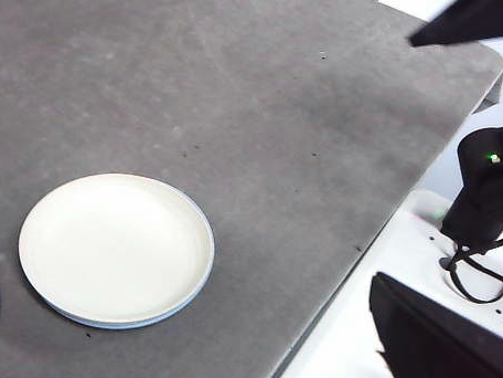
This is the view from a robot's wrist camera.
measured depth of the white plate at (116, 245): 21.9 in
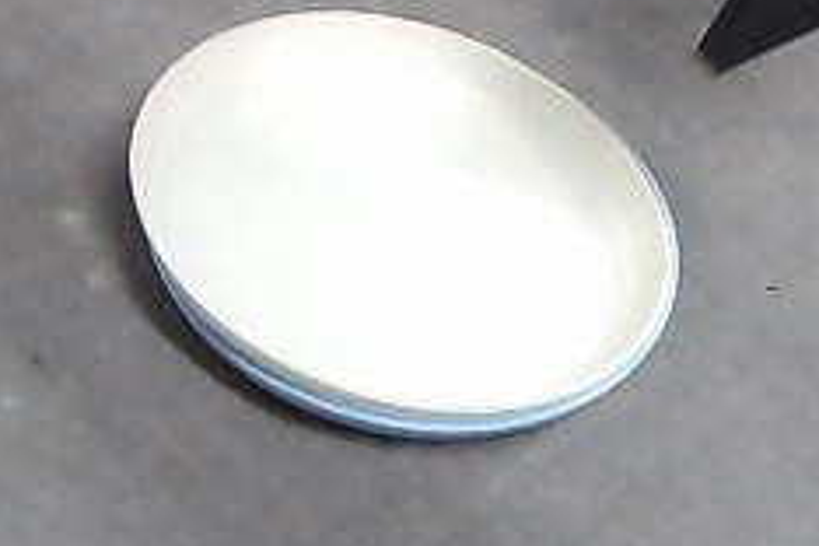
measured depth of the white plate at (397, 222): 23.6 in
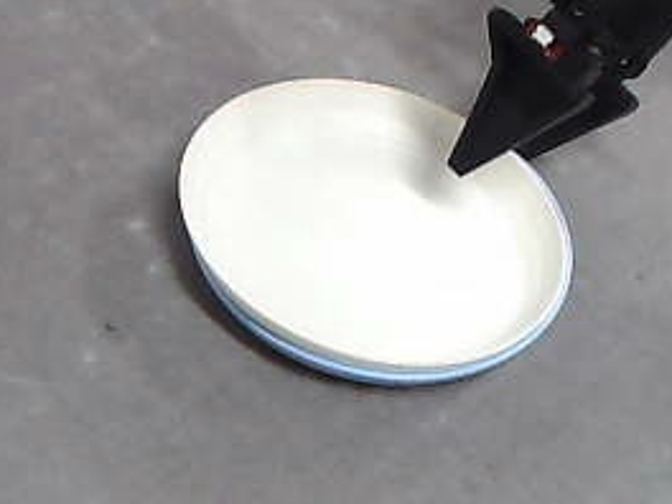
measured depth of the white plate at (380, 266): 23.3 in
